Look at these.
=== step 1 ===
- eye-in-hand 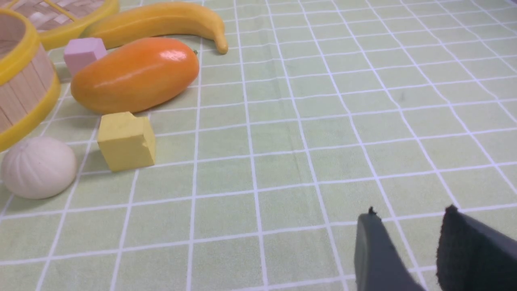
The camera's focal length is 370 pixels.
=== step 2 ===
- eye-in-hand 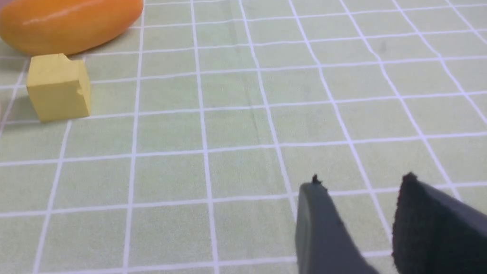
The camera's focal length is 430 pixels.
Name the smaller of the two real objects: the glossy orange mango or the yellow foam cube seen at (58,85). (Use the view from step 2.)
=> the yellow foam cube
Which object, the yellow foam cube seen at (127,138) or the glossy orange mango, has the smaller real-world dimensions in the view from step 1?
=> the yellow foam cube
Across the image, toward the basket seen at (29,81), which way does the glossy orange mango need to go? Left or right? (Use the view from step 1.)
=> left
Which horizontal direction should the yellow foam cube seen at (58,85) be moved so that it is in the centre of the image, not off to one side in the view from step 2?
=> right
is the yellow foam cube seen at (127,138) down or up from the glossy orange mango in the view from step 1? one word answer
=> down
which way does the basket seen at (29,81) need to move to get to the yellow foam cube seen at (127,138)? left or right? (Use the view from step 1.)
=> right
